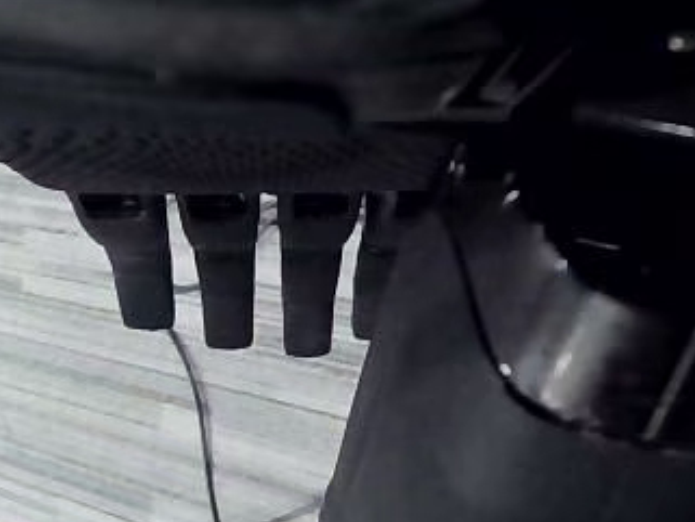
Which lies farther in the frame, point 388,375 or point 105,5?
point 388,375

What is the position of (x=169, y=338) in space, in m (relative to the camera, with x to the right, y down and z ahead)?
(-0.210, 0.092, 0.762)

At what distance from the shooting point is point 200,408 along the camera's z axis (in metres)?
0.74

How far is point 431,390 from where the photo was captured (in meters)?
0.07

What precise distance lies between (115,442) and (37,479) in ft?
0.50

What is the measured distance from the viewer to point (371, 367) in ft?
0.26

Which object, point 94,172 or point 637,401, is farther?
point 94,172

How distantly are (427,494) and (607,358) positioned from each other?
0.080ft

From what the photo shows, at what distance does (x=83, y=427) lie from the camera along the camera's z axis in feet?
2.65

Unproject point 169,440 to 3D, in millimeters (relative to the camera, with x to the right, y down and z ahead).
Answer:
(-215, 215, 756)

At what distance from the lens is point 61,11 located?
51 millimetres

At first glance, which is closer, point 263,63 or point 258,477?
point 263,63

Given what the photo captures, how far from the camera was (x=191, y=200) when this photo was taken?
0.12 metres

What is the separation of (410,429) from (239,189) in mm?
40

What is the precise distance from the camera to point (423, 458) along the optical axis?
66 mm

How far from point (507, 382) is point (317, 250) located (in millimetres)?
83

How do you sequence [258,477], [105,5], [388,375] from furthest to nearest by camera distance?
[258,477] > [388,375] > [105,5]

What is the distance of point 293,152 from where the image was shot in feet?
0.24

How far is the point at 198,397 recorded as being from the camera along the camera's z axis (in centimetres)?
74.5

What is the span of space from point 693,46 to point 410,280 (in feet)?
0.10

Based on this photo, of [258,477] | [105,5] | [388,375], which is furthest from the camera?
[258,477]

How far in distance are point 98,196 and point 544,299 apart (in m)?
0.08

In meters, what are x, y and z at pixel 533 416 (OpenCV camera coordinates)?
(0.016, 0.014, 0.057)
